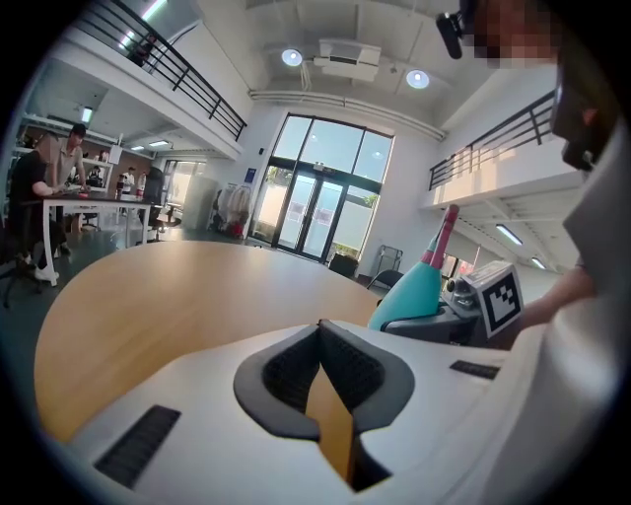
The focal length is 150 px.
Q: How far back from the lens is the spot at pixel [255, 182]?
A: 3.83 metres
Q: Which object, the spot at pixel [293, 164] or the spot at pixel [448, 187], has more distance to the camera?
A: the spot at pixel [293, 164]
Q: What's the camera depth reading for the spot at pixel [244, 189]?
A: 3.65 metres
